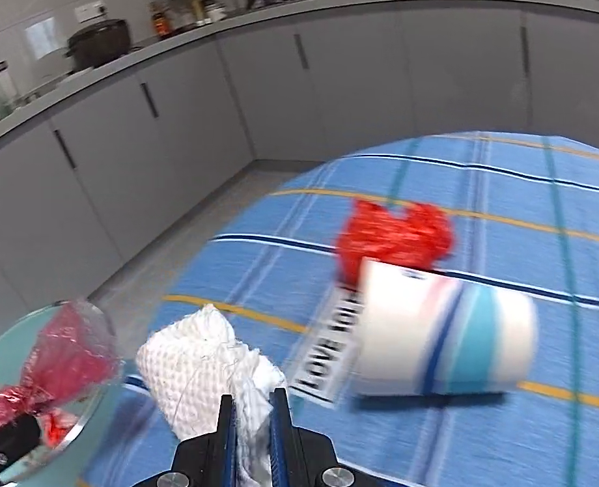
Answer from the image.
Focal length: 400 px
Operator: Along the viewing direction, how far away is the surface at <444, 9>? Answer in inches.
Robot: Approx. 42.8in.
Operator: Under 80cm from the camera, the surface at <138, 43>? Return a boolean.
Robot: False
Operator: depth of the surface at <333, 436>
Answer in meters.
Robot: Approx. 0.188m.
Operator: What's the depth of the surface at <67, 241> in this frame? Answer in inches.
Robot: Approx. 47.3in.
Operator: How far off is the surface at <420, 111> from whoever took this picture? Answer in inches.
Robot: Approx. 54.2in.
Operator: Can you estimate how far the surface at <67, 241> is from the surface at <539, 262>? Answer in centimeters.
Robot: Approx. 134.1cm.
